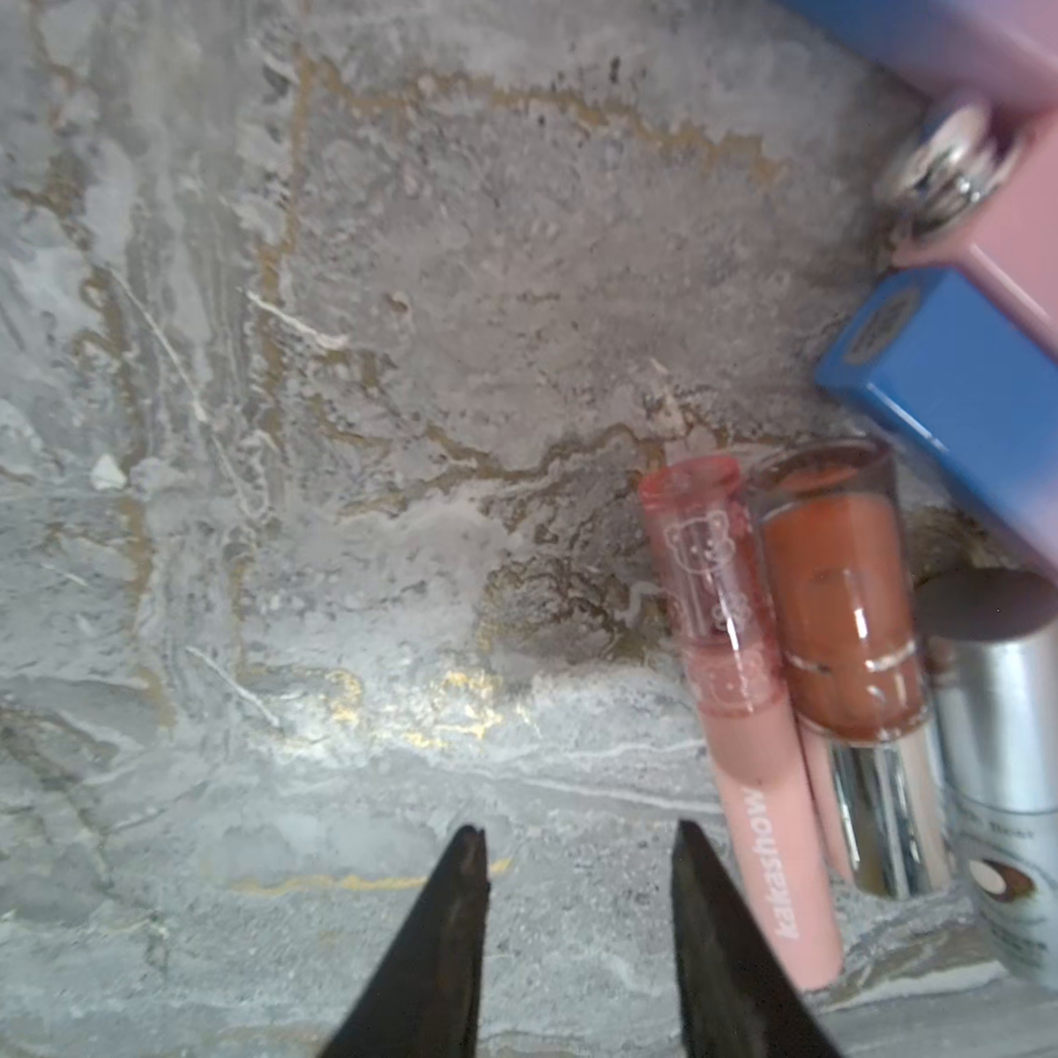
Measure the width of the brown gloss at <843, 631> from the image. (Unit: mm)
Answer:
23 millimetres
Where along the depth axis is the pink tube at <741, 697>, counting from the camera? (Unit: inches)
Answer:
4.1 inches
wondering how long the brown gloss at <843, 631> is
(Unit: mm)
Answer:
83 millimetres
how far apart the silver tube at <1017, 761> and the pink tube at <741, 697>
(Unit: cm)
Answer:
5.0 centimetres
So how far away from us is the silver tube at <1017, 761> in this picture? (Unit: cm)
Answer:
10.5 centimetres
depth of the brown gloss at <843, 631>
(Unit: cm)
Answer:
9.8 centimetres
